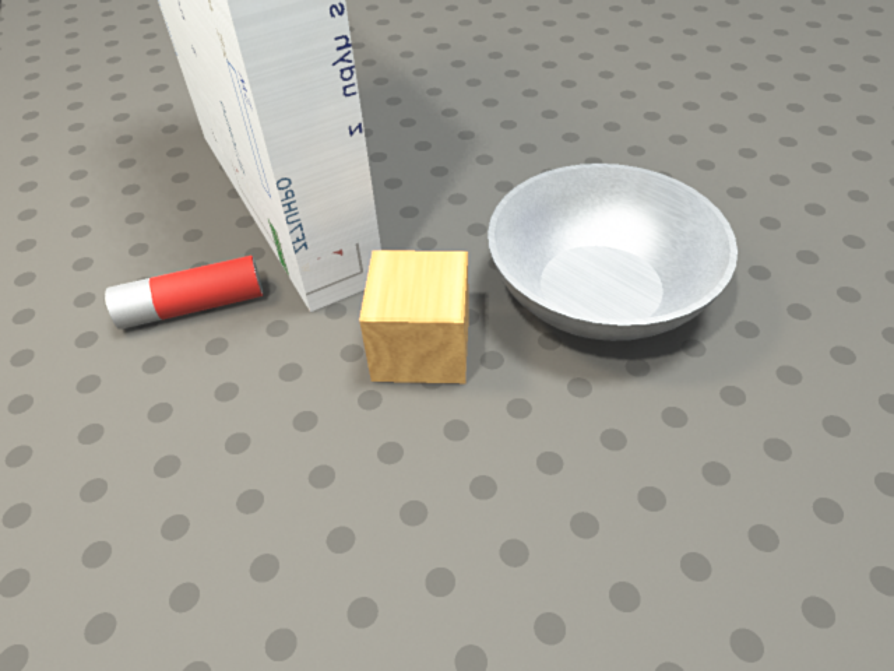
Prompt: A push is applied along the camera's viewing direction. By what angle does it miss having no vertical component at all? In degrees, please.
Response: 48

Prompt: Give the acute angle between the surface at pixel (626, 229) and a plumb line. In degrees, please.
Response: 49

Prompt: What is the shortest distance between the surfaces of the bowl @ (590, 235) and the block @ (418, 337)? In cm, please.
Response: 1.2

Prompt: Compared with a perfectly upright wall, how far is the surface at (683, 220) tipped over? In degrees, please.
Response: 27

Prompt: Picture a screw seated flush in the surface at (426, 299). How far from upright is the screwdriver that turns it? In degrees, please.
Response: 0

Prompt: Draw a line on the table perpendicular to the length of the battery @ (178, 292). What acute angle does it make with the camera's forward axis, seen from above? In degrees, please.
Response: 17

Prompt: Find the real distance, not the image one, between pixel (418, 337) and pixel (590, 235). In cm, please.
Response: 12.7

